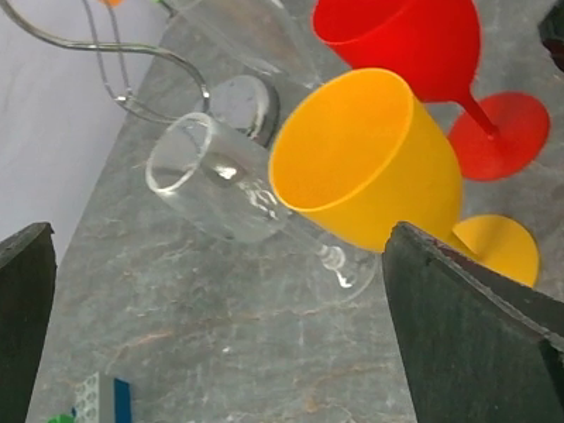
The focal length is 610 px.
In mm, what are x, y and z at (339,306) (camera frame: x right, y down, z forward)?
(42, 71, 475)

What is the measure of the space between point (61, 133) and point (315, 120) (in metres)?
0.655

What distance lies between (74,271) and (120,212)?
9.9cm

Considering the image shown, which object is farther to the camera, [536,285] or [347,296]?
[347,296]

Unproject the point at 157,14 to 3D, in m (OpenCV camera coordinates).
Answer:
(-0.216, -0.340, 1.016)

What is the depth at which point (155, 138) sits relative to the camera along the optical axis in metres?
0.793

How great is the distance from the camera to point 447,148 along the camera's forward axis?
1.023ft

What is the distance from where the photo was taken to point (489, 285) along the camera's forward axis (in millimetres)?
106

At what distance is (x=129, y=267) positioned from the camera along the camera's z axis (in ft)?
2.260

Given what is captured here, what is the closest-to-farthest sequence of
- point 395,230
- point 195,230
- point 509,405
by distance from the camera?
1. point 509,405
2. point 395,230
3. point 195,230

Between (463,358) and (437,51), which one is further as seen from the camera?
(437,51)

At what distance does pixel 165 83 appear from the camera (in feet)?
2.784

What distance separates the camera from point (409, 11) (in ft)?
1.051

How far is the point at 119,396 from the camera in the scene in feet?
1.877

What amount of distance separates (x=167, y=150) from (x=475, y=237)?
21.5cm

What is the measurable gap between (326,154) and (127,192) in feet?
1.583

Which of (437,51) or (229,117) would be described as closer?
(437,51)

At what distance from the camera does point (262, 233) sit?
41.3 cm

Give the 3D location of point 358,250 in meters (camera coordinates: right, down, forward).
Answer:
(0.059, 0.029, 0.487)

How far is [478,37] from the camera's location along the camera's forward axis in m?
0.366

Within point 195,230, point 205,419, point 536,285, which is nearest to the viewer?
point 536,285

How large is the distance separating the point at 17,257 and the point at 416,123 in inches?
8.18

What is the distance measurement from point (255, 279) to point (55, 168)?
479 mm
